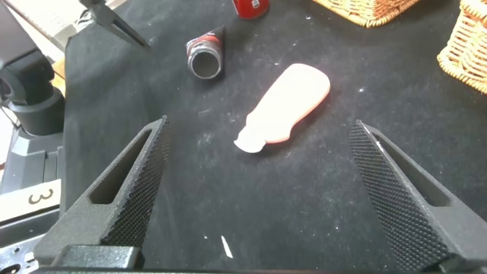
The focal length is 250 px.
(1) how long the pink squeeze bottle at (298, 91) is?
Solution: The real-world length of the pink squeeze bottle at (298, 91) comes to approximately 11.9 centimeters.
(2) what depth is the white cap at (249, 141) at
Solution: From where the picture was taken, the white cap at (249, 141) is about 25.8 centimeters away.
